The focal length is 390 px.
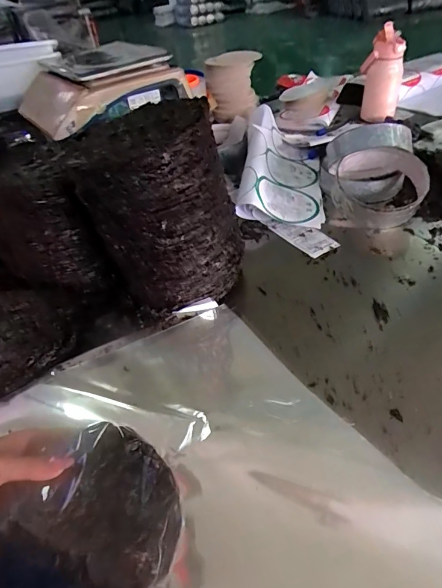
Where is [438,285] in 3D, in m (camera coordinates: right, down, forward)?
(0.361, -0.014, 0.651)

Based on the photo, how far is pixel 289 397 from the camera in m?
0.487

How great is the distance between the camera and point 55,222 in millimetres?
654

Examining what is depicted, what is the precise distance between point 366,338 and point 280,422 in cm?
20.3

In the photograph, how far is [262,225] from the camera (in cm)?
83.2

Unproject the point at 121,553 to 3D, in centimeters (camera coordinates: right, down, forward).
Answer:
(-7.7, 20.1, 30.4)

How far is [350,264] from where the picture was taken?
0.727m

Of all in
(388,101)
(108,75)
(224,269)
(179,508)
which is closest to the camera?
(179,508)

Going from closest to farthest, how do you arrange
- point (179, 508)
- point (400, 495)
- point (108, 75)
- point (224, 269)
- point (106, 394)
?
point (179, 508)
point (400, 495)
point (106, 394)
point (224, 269)
point (108, 75)

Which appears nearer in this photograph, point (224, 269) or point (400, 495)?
point (400, 495)

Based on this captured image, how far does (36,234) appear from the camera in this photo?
0.655 m

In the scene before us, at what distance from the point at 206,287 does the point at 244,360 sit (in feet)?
0.464

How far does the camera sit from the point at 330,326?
0.592 metres

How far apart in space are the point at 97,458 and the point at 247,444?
0.168 metres

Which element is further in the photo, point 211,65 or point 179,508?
point 211,65

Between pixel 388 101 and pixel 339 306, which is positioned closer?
pixel 339 306

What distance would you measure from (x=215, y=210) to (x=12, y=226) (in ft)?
1.161

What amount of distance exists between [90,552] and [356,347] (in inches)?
16.22

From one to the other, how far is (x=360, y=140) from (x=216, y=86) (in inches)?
23.62

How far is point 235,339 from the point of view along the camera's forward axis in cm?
58.7

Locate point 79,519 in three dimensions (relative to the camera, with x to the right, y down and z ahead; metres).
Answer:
(-0.118, 0.188, 0.326)

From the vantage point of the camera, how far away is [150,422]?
19.12 inches

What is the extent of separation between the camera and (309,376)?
1.775ft
